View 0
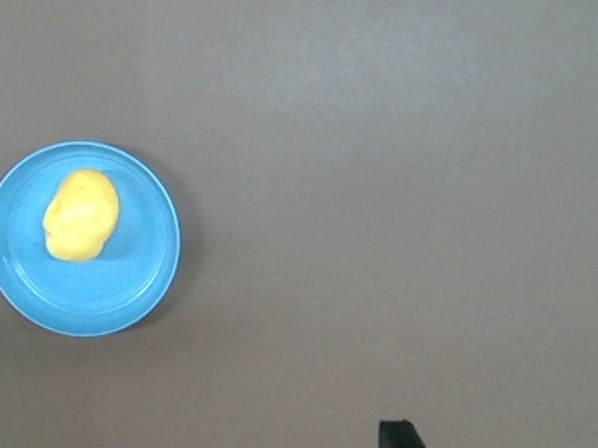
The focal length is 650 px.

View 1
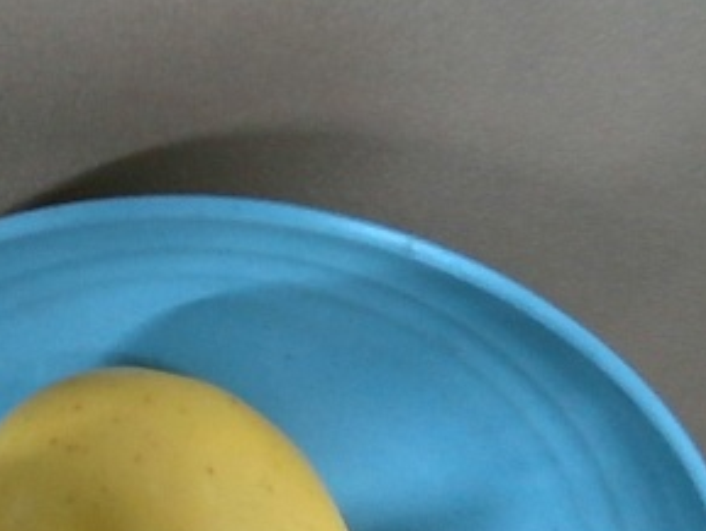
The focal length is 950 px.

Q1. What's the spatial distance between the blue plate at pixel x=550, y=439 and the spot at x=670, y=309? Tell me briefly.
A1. approx 3.4 centimetres

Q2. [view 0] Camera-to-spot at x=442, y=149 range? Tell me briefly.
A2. Estimated at 67.5 centimetres.

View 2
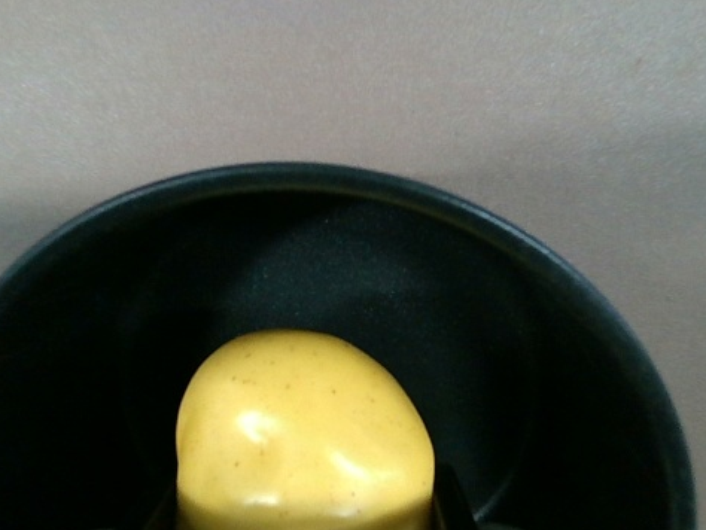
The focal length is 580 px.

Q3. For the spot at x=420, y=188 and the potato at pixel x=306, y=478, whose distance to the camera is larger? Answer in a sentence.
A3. I'd go with the potato at pixel x=306, y=478.

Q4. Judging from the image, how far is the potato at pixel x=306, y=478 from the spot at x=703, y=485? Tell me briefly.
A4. Roughly 16.6 centimetres in a straight line.

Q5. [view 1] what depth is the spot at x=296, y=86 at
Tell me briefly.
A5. Looks like 15.9 centimetres.

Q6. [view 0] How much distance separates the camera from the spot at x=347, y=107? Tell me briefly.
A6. Estimated at 66.0 centimetres.

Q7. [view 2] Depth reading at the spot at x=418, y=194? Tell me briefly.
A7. About 10.3 centimetres from the camera.

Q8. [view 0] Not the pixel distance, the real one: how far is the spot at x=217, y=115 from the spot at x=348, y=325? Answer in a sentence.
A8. It's about 25.9 centimetres.

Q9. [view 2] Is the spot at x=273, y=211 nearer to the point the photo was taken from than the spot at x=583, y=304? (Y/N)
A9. N

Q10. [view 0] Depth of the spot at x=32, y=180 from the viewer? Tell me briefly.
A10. Around 62.9 centimetres.

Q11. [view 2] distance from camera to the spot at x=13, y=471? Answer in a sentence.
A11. That's 15.2 centimetres.

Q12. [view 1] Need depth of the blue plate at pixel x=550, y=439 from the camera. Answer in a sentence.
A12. I'd say 17.0 centimetres.

